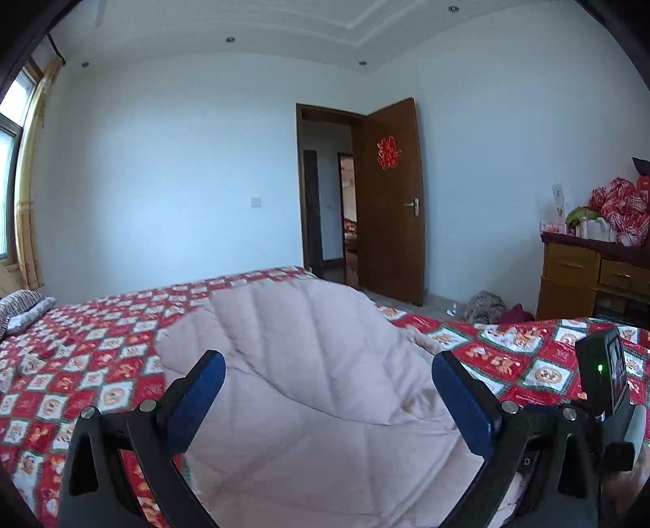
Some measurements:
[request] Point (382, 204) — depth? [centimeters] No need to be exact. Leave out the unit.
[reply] 246
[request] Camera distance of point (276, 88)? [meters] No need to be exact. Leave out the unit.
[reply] 1.91
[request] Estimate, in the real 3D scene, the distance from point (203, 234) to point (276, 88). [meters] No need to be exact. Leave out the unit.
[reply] 1.60
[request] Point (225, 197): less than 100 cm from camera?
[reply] No
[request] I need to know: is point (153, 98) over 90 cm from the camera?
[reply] Yes
